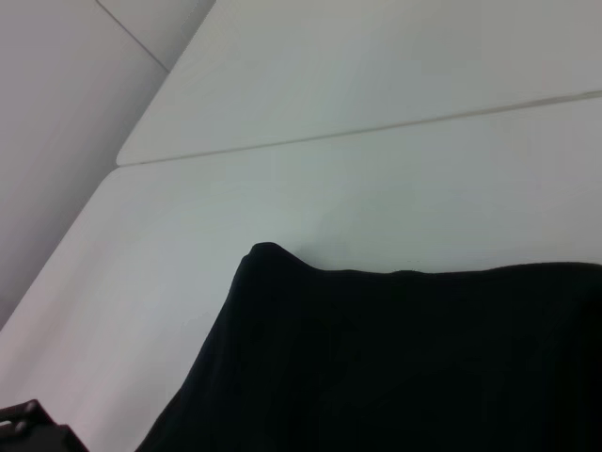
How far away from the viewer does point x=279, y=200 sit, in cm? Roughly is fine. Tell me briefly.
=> The z-distance from the camera to point x=279, y=200 is 45 cm.
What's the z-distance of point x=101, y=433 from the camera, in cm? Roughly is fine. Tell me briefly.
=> The distance between the lens and point x=101, y=433 is 42 cm.
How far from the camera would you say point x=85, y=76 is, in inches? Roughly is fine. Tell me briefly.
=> From where the picture was taken, point x=85, y=76 is about 30 in away.
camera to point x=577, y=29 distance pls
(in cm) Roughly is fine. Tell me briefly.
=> The z-distance from the camera to point x=577, y=29 is 36 cm.
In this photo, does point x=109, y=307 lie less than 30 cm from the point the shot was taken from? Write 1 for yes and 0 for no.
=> 0
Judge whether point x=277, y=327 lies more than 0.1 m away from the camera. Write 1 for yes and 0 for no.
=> 1
